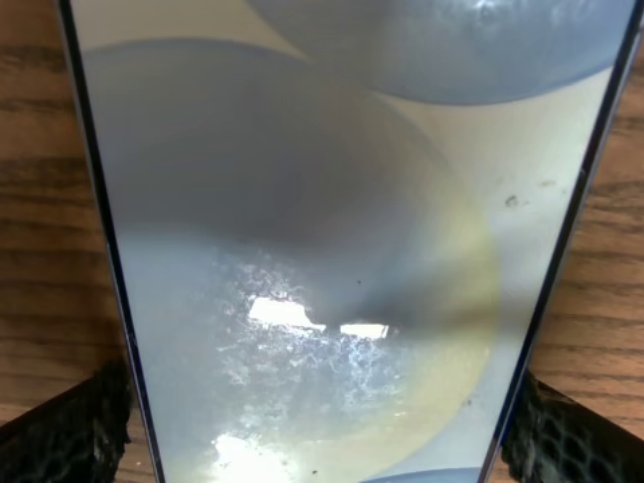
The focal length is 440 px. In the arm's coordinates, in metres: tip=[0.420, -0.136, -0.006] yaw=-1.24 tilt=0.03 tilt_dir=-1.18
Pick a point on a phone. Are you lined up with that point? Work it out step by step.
Phone: at (344, 145)
Going straight down, the gripper lands at: (316, 396)
Gap right in the image: about 0.003 m
Gap up in the image: about 0.056 m
Image right, in the arm's axes = (cos(yaw), sin(yaw)) = (cos(-1.24), sin(-1.24)) = (0.325, -0.946)
Image up, in the arm's axes = (-sin(yaw), cos(yaw)) = (0.946, 0.325)
Move = gap right * image right + gap up * image up = 0.003 * (0.325, -0.946) + 0.056 * (0.946, 0.325) = (0.054, 0.015) m
New position = tip + move = (0.420, -0.136) + (0.054, 0.015) = (0.474, -0.121) m
Length of the move = sqrt(0.054^2 + 0.015^2) = 0.056 m
Lined up (within 0.02 m)? 0.056 >= 0.02, so no
